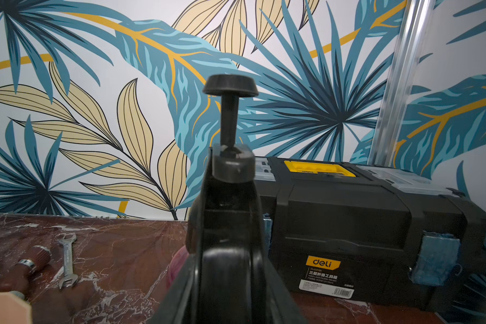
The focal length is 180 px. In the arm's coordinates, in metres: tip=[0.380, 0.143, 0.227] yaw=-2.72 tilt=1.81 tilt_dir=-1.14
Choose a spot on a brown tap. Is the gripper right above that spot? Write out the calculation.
Brown tap: pixel (34, 259)
Going straight down, the gripper lands at: (226, 263)
Error right in the picture ≈ -0.334 m
Error up in the picture ≈ 0.188 m
Picture right, in the arm's axes = (cos(yaw), sin(yaw)) = (cos(-2.72), sin(-2.72)) = (-0.912, -0.409)
Picture up, in the arm's axes = (-sin(yaw), cos(yaw)) = (0.409, -0.912)
Move = error right × picture right + error up × picture up = -0.334 × (-0.912, -0.409) + 0.188 × (0.409, -0.912) = (0.382, -0.035) m
Goal = tip + move = (0.380, 0.143) + (0.382, -0.035) = (0.762, 0.108) m
Distance to move = √(0.382² + (-0.035)²) = 0.384 m
Lined up (within 0.02 m)? 0.384 ≥ 0.02, so no
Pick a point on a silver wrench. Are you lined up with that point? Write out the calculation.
Silver wrench: pixel (69, 280)
Going straight down, the gripper lands at: (226, 263)
Error right in the picture ≈ -0.268 m
Error up in the picture ≈ 0.177 m, after correcting for the viewing angle (in raw pixels, the point is below the landing spot)
Picture right, in the arm's axes = (cos(yaw), sin(yaw)) = (cos(-2.72), sin(-2.72)) = (-0.912, -0.409)
Picture up, in the arm's axes = (-sin(yaw), cos(yaw)) = (0.409, -0.912)
Move = error right × picture right + error up × picture up = -0.268 × (-0.912, -0.409) + 0.177 × (0.409, -0.912) = (0.317, -0.052) m
Goal = tip + move = (0.380, 0.143) + (0.317, -0.052) = (0.697, 0.091) m
Distance to move = √(0.317² + (-0.052)²) = 0.321 m
Lined up (within 0.02 m)? 0.321 ≥ 0.02, so no
